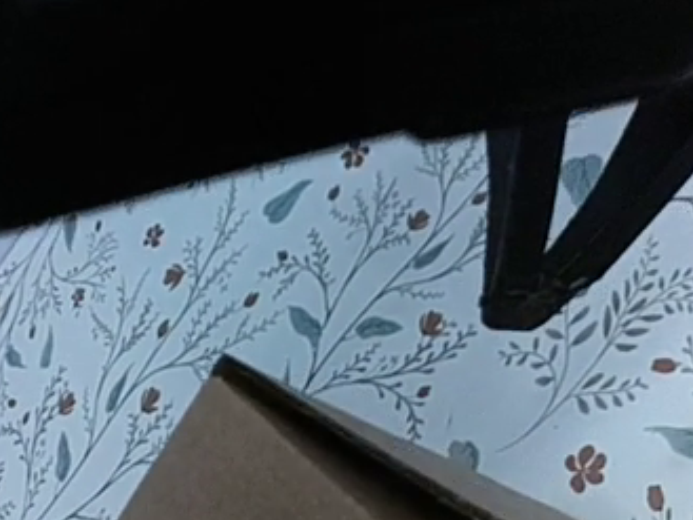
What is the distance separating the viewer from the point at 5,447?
1.401ft

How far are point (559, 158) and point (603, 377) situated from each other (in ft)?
0.548

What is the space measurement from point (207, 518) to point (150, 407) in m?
0.294

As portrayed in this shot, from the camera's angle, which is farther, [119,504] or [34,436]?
[34,436]

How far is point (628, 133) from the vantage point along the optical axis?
0.134 meters

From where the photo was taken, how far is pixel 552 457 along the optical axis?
258 mm

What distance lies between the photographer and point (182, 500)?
0.335 ft

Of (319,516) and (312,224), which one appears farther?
(312,224)

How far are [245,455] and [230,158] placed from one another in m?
0.075

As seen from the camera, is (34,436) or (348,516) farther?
(34,436)

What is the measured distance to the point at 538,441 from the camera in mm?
264

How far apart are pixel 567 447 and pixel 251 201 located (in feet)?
0.736

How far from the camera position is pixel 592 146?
12.01 inches

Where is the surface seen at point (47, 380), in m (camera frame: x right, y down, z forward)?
(-0.193, 0.077, 0.432)

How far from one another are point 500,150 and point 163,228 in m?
0.342

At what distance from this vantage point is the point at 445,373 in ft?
0.974

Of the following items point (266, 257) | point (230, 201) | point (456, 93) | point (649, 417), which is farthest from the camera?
point (230, 201)

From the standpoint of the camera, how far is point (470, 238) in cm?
31.8

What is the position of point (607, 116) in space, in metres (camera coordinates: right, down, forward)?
(0.118, -0.064, 0.306)

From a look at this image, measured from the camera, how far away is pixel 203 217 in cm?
41.6

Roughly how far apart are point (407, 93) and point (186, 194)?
41.8cm

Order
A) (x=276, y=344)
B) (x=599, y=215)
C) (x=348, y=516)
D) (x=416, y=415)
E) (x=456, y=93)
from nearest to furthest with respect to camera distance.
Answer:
(x=456, y=93) < (x=348, y=516) < (x=599, y=215) < (x=416, y=415) < (x=276, y=344)

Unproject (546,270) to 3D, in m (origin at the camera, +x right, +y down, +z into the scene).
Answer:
(0.040, 0.002, 0.139)
